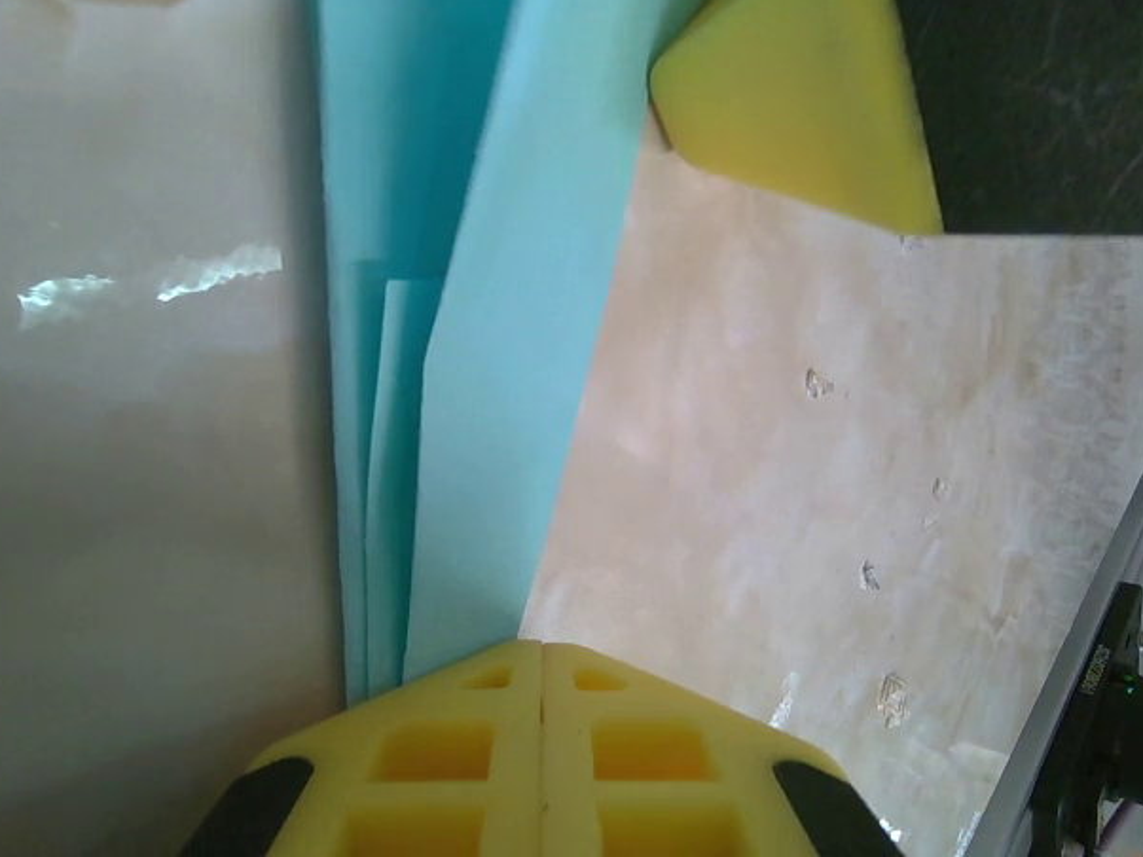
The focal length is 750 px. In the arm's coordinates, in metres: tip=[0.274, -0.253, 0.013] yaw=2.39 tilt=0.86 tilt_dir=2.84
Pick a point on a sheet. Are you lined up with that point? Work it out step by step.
Sheet: at (491, 327)
Going straight down, the gripper lands at: (514, 667)
Offset right in the image ≈ -0.011 m
Offset up in the image ≈ 0.044 m
Image right, in the arm's axes = (cos(yaw), sin(yaw)) = (cos(2.39), sin(2.39)) = (-0.731, 0.683)
Image up, in the arm's axes = (-sin(yaw), cos(yaw)) = (-0.683, -0.731)
Move = offset right × image right + offset up × image up = -0.011 × (-0.731, 0.683) + 0.044 × (-0.683, -0.731) = (-0.022, -0.040) m
Goal = tip + move = (0.274, -0.253) + (-0.022, -0.040) = (0.252, -0.293) m
Distance to move = √((-0.022)² + (-0.040)²) = 0.046 m
Lined up (within 0.02 m)? 0.046 ≥ 0.02, so no
